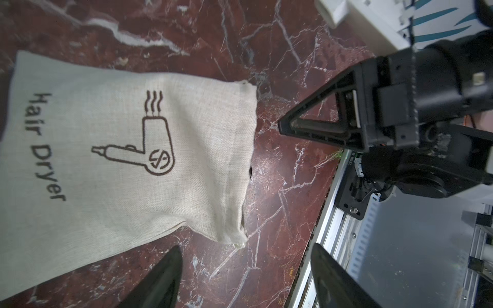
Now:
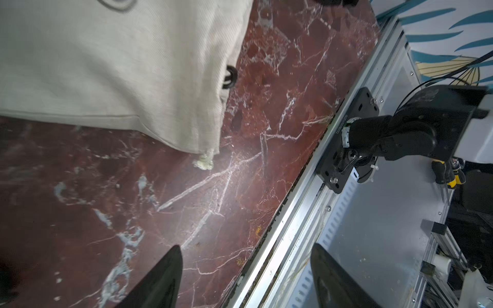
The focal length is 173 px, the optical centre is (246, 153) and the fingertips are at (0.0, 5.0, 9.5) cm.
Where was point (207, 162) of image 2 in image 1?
[240, 245]
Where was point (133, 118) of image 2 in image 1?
[183, 223]
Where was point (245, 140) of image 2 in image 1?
[266, 201]
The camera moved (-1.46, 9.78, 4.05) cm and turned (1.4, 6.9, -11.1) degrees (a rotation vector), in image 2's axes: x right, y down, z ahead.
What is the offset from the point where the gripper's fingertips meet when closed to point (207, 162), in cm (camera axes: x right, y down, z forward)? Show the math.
In image 1: (240, 245)
Lens distortion: small, but non-square pixels can throw off triangulation
Estimated depth ≈ 16.6 cm
Right of the camera = (x − centre x) × depth / focal length = (207 − 246) × 16.6 / 173 = -3.7 cm
Down from the camera = (y − centre y) × depth / focal length = (162 − 153) × 16.6 / 173 = 0.9 cm
Offset = (right, down, depth) − fingertips = (-3.7, 0.9, 16.6) − (0.0, 5.0, 9.5) = (-3.7, -4.1, 7.1) cm
Is that point where the fingertips would close? no
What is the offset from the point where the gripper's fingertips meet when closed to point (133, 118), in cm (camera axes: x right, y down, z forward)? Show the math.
In image 1: (183, 223)
Lens distortion: small, but non-square pixels can throw off triangulation
Estimated depth ≈ 15.1 cm
Right of the camera ≈ -9.8 cm
Down from the camera ≈ -2.8 cm
Offset = (right, down, depth) − fingertips = (-9.8, -2.8, 15.1) − (0.0, 5.0, 9.5) = (-9.8, -7.8, 5.6) cm
Is that point where the fingertips would close? no
